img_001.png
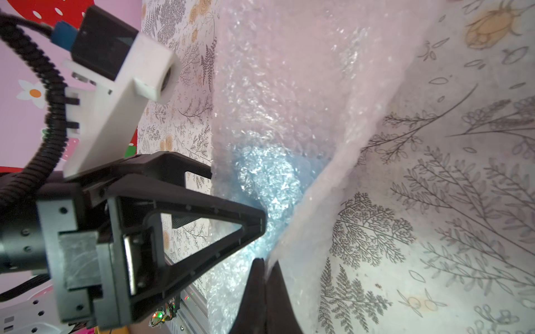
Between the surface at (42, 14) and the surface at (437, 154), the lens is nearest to the surface at (437, 154).
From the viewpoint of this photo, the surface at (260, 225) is 11.2 centimetres away.
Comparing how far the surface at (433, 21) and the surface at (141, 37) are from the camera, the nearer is the surface at (141, 37).
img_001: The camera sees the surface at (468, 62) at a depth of 11.4 centimetres.
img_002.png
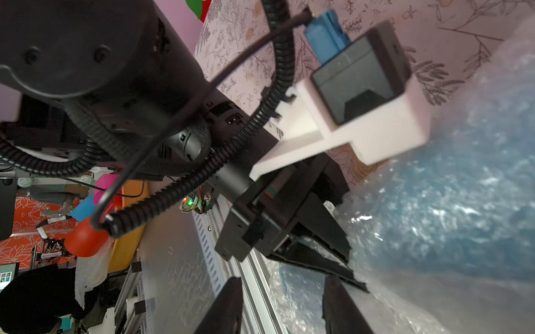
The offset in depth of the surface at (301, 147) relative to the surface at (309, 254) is -5.0 centimetres.
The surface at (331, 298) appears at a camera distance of 8.1 centimetres.
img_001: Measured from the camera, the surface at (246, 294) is 7.1 centimetres away.
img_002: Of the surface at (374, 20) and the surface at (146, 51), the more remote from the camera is the surface at (374, 20).
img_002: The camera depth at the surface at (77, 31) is 8.4 centimetres.
